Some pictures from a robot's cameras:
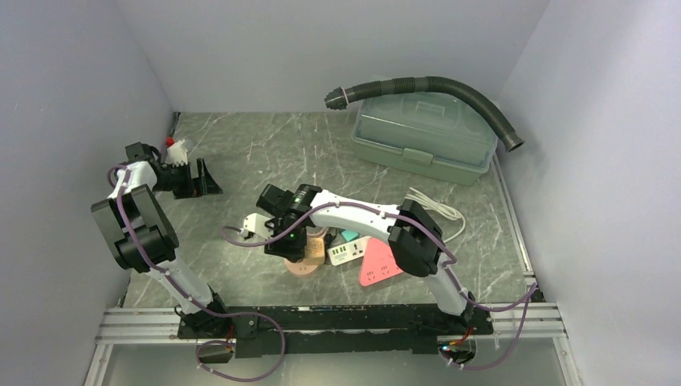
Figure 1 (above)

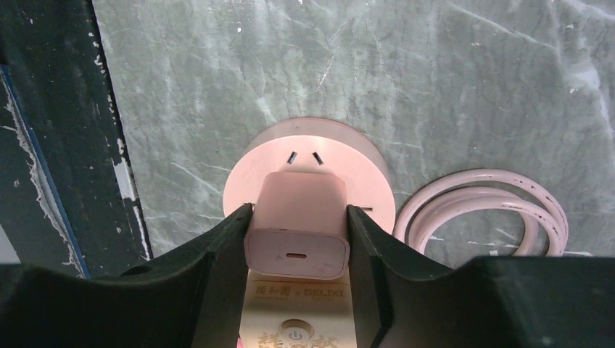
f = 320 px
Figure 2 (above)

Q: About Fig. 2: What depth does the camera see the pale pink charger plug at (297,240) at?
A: 12.5 cm
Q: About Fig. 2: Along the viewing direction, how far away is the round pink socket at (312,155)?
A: 16.6 cm
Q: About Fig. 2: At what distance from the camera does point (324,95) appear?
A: 17.9 cm
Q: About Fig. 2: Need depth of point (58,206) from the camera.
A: 23.3 cm
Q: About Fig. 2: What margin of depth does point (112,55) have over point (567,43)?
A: 2.6 cm
